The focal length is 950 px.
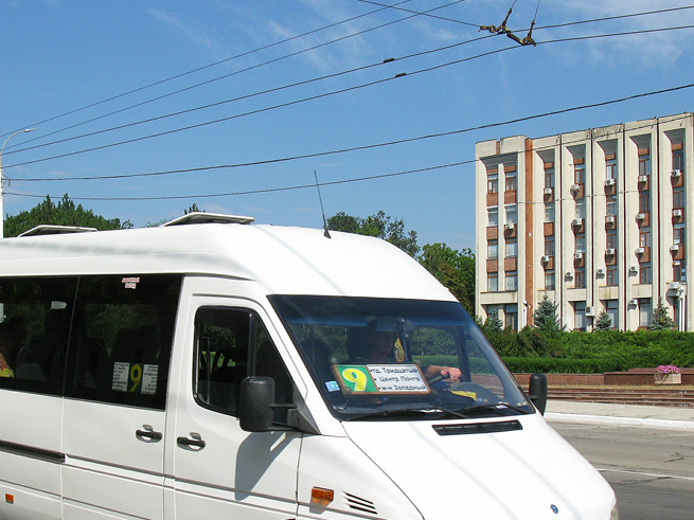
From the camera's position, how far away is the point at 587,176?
72260mm

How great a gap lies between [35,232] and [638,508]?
7221 millimetres

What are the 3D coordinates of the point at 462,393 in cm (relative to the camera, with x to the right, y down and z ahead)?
(68, 79, 560)

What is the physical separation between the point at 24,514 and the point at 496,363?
3.61 m

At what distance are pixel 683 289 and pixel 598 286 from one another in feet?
22.6

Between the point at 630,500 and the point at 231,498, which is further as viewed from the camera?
the point at 630,500

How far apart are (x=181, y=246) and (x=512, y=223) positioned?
71.7m

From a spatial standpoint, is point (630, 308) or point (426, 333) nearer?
point (426, 333)

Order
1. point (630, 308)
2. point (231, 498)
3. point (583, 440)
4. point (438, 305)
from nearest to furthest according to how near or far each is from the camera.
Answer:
point (231, 498), point (438, 305), point (583, 440), point (630, 308)

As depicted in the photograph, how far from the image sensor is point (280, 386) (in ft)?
17.0

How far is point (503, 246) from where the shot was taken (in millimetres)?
76966

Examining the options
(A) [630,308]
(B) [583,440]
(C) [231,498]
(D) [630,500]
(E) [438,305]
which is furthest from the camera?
(A) [630,308]

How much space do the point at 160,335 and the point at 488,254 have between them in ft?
240

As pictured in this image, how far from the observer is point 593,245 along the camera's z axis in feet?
235

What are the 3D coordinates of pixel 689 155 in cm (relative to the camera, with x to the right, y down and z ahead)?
(2327, -708, 6709)

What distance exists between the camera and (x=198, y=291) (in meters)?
5.83

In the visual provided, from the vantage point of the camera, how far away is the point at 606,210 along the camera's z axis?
71130 mm

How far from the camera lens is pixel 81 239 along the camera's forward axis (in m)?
7.09

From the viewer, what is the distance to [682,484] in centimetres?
1341

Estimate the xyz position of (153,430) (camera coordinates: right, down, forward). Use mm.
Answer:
(-1202, 1059, 5795)

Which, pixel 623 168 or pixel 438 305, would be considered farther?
pixel 623 168

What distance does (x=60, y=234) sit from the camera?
7.45 meters

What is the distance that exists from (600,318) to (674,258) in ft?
21.6
